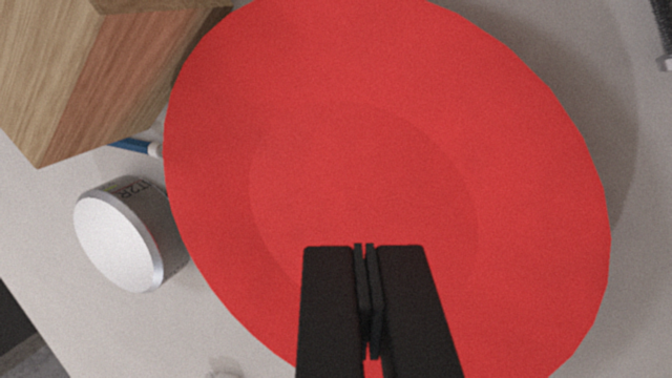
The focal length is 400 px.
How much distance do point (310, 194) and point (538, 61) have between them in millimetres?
128

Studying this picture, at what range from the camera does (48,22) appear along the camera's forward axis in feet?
0.512

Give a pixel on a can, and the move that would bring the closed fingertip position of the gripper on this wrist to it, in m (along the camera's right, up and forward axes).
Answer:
(130, 233), offset (-0.143, -0.007, 0.153)

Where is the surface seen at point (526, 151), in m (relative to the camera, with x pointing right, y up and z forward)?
(0.073, 0.014, 0.155)

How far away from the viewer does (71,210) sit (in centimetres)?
35.8

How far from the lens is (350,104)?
19.2 centimetres

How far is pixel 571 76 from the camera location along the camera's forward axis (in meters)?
0.152

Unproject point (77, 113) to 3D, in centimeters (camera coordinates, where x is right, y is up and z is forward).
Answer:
(-12.1, 3.5, 18.8)

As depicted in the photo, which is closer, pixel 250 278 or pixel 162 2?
pixel 162 2

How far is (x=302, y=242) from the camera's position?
244 mm

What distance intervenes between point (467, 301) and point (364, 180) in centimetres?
8.2

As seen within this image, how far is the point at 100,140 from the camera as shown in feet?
0.754

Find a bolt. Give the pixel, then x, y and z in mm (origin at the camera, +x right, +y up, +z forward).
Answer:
[664, 30], at (105, 51, 129)

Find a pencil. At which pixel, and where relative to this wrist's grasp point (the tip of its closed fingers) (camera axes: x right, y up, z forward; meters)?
(140, 146), offset (-0.136, 0.050, 0.152)

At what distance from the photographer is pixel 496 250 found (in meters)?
0.187

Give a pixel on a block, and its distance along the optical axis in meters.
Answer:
(92, 68), 0.165 meters

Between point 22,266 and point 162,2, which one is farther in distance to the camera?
point 22,266

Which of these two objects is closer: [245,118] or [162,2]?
[162,2]

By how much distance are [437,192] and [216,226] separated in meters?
0.144

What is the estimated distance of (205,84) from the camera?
8.20 inches

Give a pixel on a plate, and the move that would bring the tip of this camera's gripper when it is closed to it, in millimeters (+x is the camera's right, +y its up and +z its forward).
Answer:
(387, 168), offset (18, 32, 84)

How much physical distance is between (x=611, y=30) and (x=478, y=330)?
145mm
